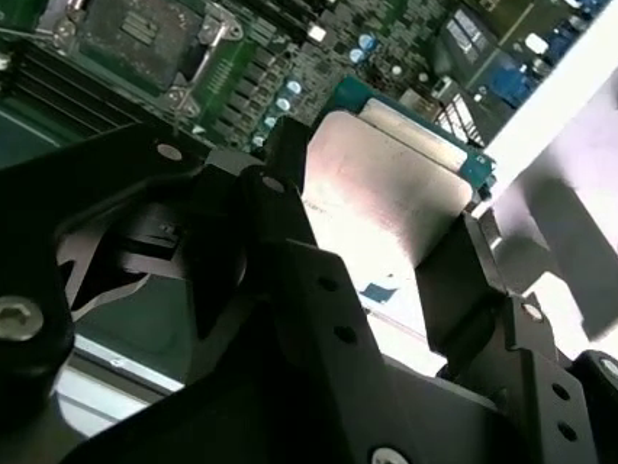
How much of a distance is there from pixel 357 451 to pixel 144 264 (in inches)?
2.38

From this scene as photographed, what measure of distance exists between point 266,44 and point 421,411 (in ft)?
0.939

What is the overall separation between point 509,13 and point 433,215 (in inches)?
4.73

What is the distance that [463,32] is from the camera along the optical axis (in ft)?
0.887

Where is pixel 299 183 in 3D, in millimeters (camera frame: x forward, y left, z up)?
(128, 2, 11)

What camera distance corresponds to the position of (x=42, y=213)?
8.2cm

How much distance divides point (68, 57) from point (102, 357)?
0.186 m

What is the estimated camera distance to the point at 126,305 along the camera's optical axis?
290 mm

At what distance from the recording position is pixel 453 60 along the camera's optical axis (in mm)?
263

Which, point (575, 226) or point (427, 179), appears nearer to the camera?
point (427, 179)

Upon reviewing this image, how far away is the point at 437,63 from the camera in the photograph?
32.5cm

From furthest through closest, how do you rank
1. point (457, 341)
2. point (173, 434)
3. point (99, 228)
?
point (457, 341) > point (99, 228) > point (173, 434)

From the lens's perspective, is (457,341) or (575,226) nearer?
(457,341)

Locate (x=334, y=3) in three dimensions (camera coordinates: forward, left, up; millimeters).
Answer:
(307, -14, 123)

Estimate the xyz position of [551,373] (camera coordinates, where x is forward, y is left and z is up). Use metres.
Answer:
(0.098, -0.042, -0.025)

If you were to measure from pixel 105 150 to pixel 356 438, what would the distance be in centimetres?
6.6

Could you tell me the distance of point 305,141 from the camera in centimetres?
14.1

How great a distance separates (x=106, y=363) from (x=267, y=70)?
185mm

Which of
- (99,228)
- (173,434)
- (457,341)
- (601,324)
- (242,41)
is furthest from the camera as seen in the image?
(242,41)

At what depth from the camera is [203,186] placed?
11.6 cm

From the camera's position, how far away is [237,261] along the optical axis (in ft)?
0.354

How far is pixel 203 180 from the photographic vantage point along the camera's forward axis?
117mm
